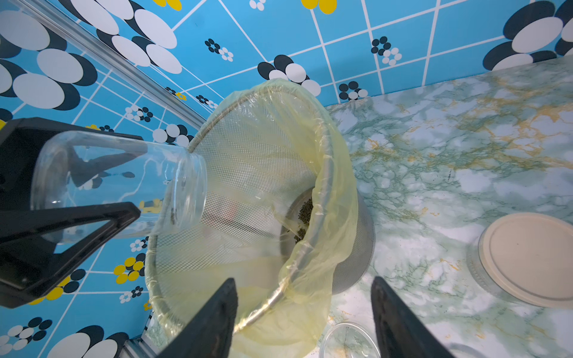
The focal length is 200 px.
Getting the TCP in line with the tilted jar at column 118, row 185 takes 146 millimeters left and 9 millimeters up.
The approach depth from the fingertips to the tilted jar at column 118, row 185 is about 77 millimeters.
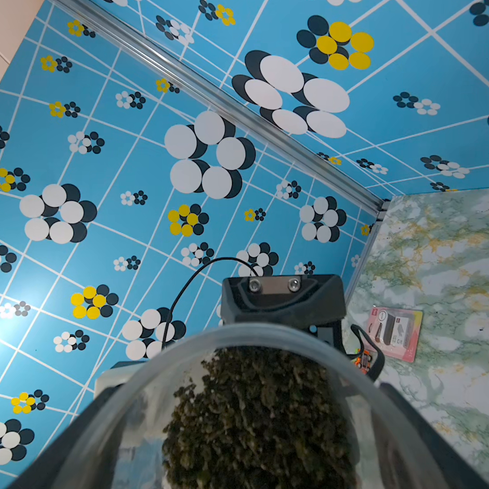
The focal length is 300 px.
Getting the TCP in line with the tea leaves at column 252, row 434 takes 5 millimeters right and 5 millimeters down.
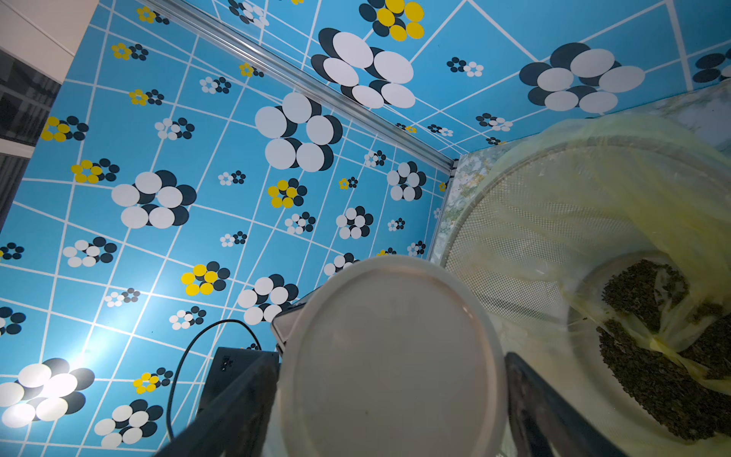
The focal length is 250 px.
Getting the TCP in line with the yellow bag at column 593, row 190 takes 208 millimeters right and 3 millimeters up.
